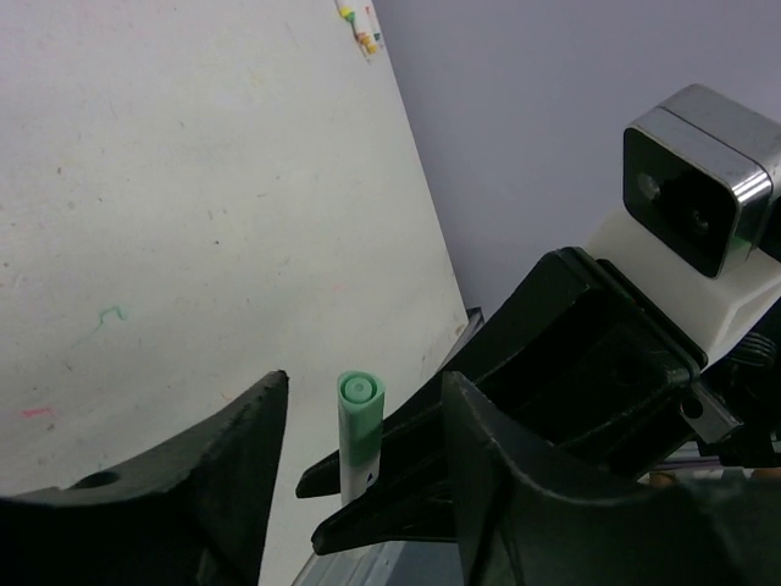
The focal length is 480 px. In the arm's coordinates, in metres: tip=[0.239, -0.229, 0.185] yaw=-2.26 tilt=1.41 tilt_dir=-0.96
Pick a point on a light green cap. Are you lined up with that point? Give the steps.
Light green cap: pixel (361, 391)
Going straight down, the gripper lands at: (64, 421)
Error right in the image: about -0.023 m (measured in the arm's xy plane; from this camera angle, the point appears right of the landing spot)
Error up in the image: about -0.010 m (measured in the arm's xy plane; from this camera angle, the point appears above the landing spot)
Image right, in the arm's axes = (cos(yaw), sin(yaw)) = (cos(-2.26), sin(-2.26)) = (-0.636, -0.772)
Image up, in the arm's axes = (-sin(yaw), cos(yaw)) = (0.772, -0.636)
Move = error right * image right + error up * image up = -0.023 * (-0.636, -0.772) + (-0.010) * (0.772, -0.636) = (0.007, 0.024) m
Target = tip + move = (0.239, -0.229) + (0.007, 0.024) = (0.246, -0.205) m
Distance to move = sqrt(0.007^2 + 0.024^2) = 0.025 m
Lined up (within 0.02 m)? 0.025 >= 0.02, so no
